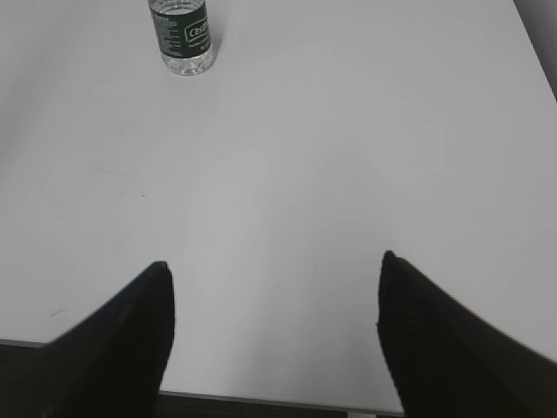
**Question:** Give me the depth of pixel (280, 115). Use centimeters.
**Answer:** Around 47.4 centimeters.

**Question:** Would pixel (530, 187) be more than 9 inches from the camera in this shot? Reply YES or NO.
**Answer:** YES.

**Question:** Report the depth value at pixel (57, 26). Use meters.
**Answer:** Around 0.557 meters.

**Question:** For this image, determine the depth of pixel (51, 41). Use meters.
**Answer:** Around 0.541 meters.

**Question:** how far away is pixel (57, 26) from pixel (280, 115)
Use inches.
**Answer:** Around 12.9 inches.

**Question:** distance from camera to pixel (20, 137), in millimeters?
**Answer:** Around 447 millimeters.

